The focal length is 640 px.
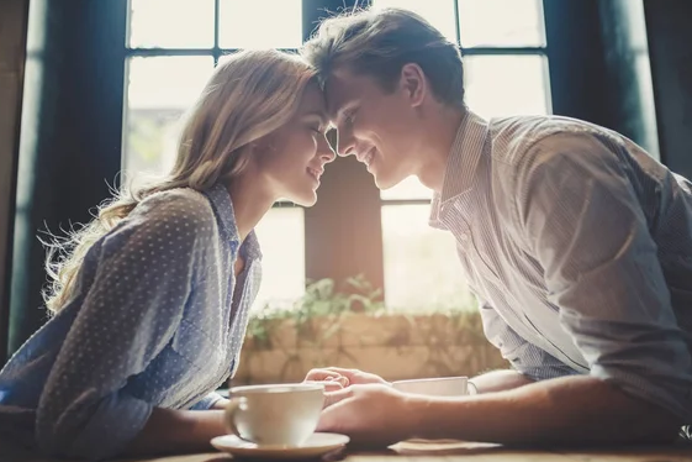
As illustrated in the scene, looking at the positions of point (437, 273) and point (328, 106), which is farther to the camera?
point (437, 273)

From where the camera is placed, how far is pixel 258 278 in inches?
57.6

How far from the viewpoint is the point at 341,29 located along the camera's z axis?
1.46 meters

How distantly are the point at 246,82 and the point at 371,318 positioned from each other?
820 millimetres

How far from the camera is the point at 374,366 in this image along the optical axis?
5.86 feet

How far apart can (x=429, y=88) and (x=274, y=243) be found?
0.81 m

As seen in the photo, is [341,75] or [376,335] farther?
[376,335]

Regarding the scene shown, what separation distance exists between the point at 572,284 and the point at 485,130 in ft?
1.55

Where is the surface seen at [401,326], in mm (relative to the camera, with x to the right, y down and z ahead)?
(157, 271, 1817)

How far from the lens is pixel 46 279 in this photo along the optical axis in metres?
1.84

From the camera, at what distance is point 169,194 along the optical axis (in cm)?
101

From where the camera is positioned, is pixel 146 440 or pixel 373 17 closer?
pixel 146 440

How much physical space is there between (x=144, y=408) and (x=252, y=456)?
204 millimetres

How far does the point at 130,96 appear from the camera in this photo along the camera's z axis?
6.67ft

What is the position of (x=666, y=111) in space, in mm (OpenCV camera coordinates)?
(897, -333, 1792)

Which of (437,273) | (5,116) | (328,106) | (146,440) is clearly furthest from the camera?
(437,273)

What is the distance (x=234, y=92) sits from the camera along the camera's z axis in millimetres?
1250

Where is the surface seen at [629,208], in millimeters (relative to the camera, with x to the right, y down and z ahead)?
(402, -32, 907)

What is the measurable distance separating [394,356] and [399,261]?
0.34 m

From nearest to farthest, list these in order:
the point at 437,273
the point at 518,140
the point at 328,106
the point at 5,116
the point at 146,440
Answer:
1. the point at 146,440
2. the point at 518,140
3. the point at 328,106
4. the point at 5,116
5. the point at 437,273

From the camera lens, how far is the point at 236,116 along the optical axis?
125cm

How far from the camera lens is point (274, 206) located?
6.65 feet

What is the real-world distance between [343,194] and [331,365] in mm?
542
